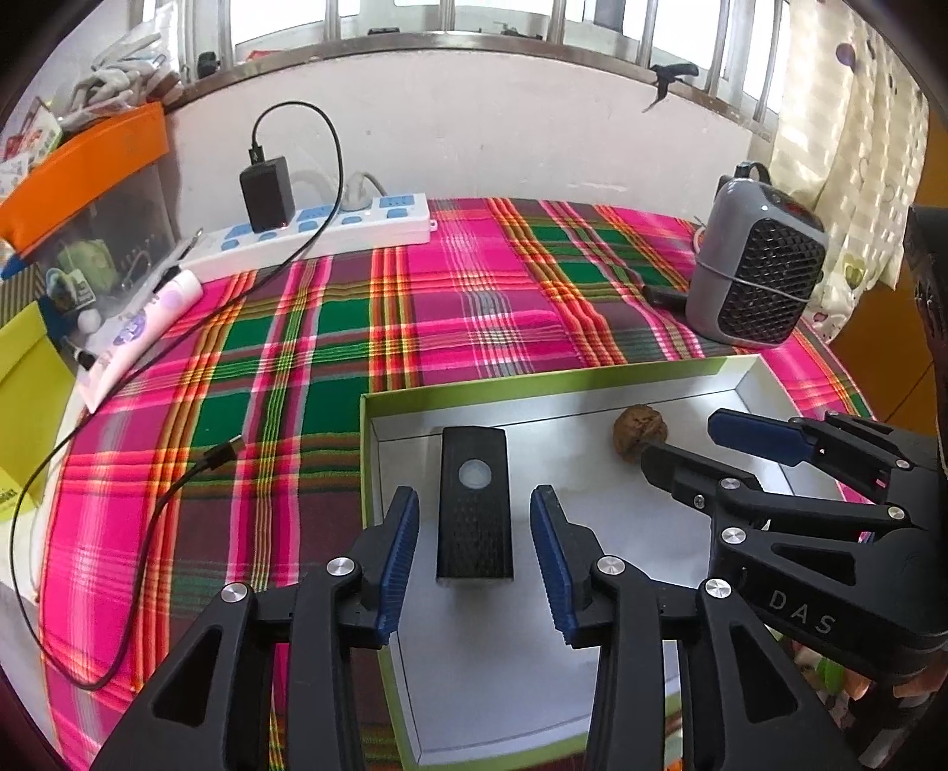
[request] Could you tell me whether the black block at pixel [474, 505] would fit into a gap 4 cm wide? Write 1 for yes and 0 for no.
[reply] 1
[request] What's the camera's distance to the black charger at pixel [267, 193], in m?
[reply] Maybe 0.248 m.
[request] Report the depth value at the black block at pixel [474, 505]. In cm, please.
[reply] Roughly 13.3 cm from the viewpoint.
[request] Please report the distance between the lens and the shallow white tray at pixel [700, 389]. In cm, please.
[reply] Maybe 19.8 cm.
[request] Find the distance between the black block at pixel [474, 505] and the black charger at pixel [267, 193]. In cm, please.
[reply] 31.2 cm
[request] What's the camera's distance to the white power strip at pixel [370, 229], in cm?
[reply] Roughly 28.4 cm.
